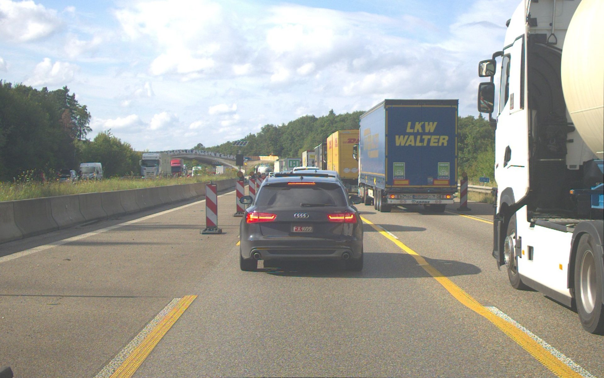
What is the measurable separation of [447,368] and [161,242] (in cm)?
1463

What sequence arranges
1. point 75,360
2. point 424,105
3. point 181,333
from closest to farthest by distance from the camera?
point 75,360 < point 181,333 < point 424,105

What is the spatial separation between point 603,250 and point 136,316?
4725 millimetres

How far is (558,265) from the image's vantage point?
11584mm

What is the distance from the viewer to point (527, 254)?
44.2 feet

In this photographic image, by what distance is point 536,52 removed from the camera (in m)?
12.9

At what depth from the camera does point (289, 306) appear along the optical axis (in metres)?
12.1

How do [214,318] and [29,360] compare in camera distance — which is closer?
[29,360]

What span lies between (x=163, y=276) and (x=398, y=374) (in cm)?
784

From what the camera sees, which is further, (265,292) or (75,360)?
(265,292)

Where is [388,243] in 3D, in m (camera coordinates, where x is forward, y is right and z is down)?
(22.41, 1.84, 1.21)

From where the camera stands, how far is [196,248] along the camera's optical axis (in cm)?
2079

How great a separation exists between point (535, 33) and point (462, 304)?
11.3ft

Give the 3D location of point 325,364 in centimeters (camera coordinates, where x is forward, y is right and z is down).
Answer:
(857, 20, 141)

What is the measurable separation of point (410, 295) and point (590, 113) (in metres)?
3.68

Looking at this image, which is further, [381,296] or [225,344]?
[381,296]

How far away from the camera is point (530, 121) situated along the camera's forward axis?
13.2 meters

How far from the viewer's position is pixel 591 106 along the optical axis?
34.4ft

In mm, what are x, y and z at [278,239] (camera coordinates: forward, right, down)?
(15241, -303, 763)

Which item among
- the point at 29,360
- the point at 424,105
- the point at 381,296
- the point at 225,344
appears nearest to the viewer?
the point at 29,360

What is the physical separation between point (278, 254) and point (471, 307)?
3.79 meters

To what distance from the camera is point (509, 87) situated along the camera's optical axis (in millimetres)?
14546

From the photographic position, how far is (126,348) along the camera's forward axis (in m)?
9.19
